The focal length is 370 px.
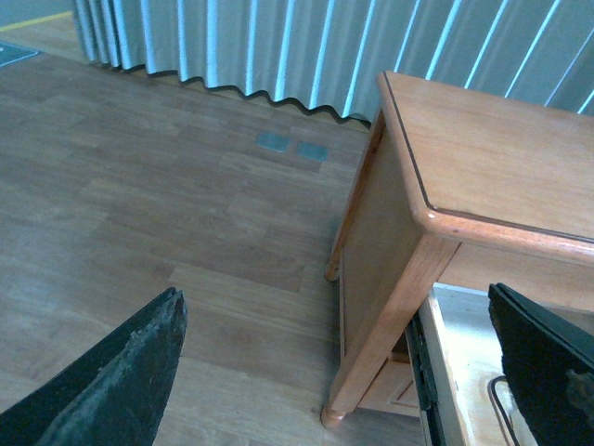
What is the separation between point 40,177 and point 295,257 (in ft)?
2.616

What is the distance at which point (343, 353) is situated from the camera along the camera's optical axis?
65.4cm

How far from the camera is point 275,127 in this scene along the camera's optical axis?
5.505 ft

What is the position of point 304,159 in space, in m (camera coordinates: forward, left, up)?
(1.492, -0.032, 0.278)

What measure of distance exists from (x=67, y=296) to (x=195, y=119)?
1010mm

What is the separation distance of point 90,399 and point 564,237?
39.4 cm

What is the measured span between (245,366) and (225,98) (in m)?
1.460

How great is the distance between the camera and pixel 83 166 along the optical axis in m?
1.178

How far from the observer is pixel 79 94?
1580mm

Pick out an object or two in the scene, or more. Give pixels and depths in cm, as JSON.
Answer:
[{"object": "wood-plank floor", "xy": [166, 204], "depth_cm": 110.5}]

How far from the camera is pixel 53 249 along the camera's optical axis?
893 millimetres

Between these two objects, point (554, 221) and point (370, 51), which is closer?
point (554, 221)

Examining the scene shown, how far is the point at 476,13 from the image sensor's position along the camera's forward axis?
149.3 centimetres

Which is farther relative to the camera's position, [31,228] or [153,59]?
[153,59]

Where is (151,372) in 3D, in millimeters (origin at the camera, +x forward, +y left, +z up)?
(80, 32, -31)

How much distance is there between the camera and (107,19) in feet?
5.431

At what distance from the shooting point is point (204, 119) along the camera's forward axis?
5.286ft
